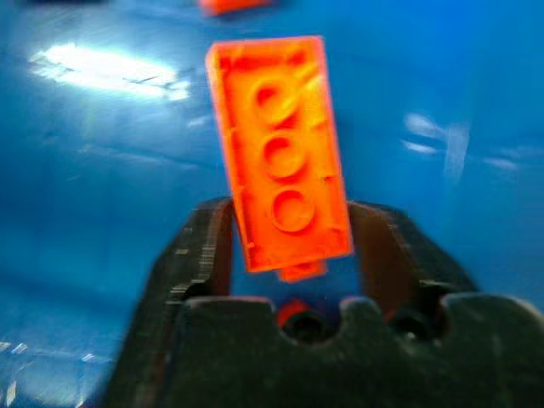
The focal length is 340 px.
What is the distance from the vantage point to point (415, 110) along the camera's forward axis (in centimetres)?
13.0

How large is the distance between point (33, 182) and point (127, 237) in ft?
0.125

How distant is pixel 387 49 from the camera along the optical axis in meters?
0.128

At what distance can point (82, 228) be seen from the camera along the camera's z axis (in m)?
0.119

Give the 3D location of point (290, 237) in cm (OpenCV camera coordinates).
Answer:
(0.7, 1.1, 10.5)

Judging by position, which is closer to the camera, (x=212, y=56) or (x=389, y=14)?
(x=212, y=56)

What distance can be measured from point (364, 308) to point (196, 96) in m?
0.092

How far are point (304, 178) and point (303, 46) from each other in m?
0.039

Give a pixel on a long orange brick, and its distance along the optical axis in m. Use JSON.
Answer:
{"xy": [280, 146], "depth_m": 0.101}

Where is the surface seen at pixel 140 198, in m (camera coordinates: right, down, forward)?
(-0.046, -0.002, 0.120)

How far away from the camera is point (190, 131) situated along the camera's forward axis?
0.388 feet

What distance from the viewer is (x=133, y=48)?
0.119m

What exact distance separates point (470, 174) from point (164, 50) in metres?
0.125

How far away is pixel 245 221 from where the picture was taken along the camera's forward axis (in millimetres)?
103

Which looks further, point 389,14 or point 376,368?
point 389,14

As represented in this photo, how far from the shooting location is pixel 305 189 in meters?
0.104

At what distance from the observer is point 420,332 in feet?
0.198

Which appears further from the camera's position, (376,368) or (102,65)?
(102,65)
